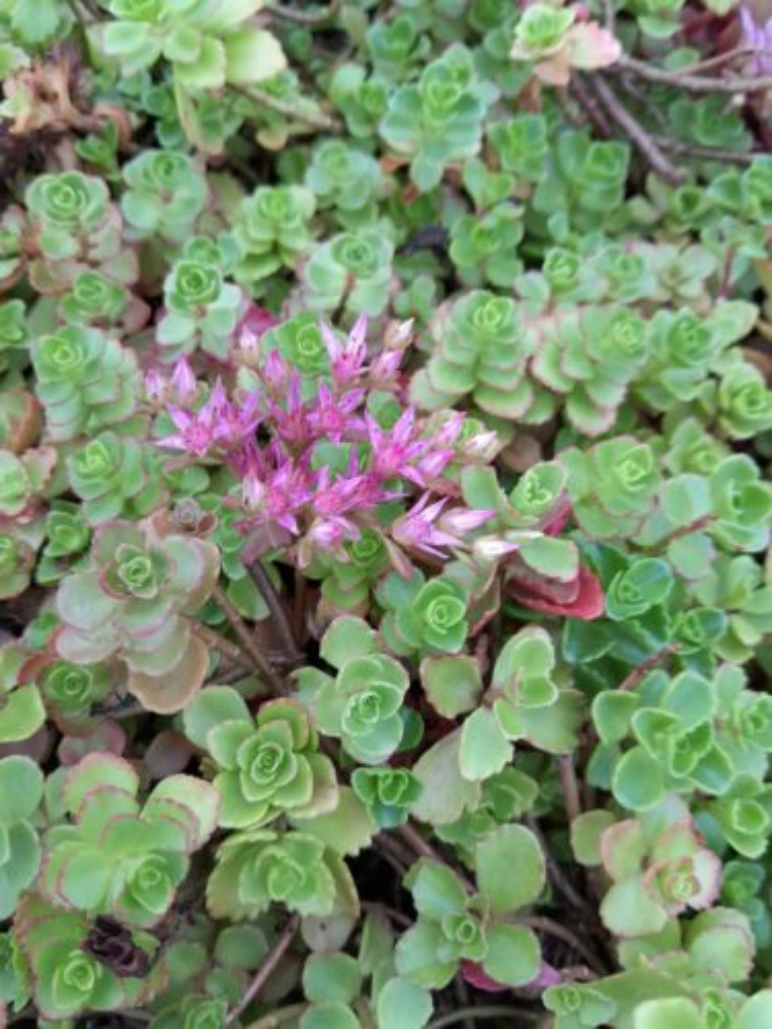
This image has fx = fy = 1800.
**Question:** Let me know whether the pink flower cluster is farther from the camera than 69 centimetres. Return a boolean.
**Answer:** False

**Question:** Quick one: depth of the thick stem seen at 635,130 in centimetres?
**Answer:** About 35.6 centimetres.

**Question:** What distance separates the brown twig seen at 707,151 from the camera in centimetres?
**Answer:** About 35.7 centimetres.

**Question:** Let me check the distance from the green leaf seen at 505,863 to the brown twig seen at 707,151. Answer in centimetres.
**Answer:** About 15.7 centimetres.

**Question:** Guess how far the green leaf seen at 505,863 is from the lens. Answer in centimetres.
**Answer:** About 27.5 centimetres.

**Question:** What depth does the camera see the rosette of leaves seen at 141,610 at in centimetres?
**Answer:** About 26.6 centimetres.

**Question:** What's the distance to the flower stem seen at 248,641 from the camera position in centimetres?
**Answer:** About 28.4 centimetres.

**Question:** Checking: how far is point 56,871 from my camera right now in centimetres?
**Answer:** About 26.0 centimetres.

